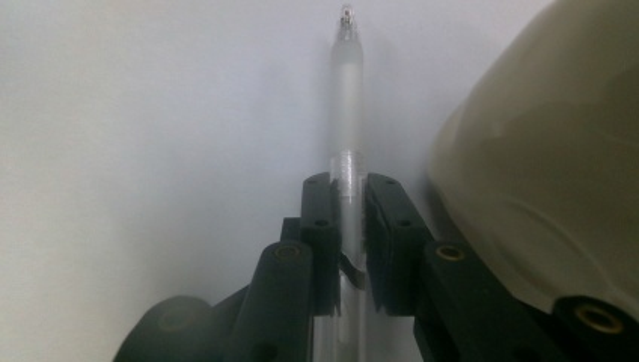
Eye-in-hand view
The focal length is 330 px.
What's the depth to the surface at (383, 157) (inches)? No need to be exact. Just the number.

5

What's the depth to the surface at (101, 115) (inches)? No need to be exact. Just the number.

5

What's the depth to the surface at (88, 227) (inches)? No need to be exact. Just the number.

5

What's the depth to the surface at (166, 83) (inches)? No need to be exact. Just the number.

5

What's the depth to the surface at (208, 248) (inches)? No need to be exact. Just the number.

5

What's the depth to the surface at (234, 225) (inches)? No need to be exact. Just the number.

5

